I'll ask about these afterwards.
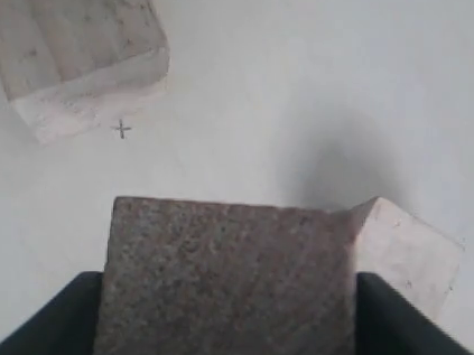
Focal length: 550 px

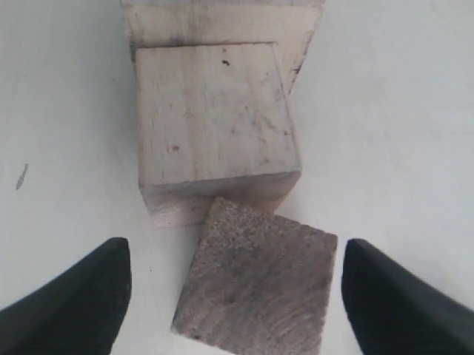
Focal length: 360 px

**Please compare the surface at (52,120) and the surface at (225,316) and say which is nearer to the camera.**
From the camera's viewpoint, the closer of the surface at (52,120) and the surface at (225,316) is the surface at (225,316).

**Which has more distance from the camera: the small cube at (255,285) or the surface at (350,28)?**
Of the surface at (350,28) and the small cube at (255,285), the more remote from the camera is the surface at (350,28).

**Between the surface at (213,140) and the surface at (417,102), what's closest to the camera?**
Comparing the surface at (213,140) and the surface at (417,102), the smaller distance from the camera belongs to the surface at (213,140).

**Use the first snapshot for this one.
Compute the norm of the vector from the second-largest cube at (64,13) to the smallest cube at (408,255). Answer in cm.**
The actual distance between the second-largest cube at (64,13) and the smallest cube at (408,255) is close to 15.7 centimeters.

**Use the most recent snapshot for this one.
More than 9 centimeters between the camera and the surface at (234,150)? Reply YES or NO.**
YES

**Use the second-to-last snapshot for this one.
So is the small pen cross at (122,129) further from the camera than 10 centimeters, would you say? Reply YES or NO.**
YES

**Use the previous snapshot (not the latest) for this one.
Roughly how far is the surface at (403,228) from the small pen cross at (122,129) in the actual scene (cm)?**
The distance separating the surface at (403,228) and the small pen cross at (122,129) is roughly 12.9 centimeters.

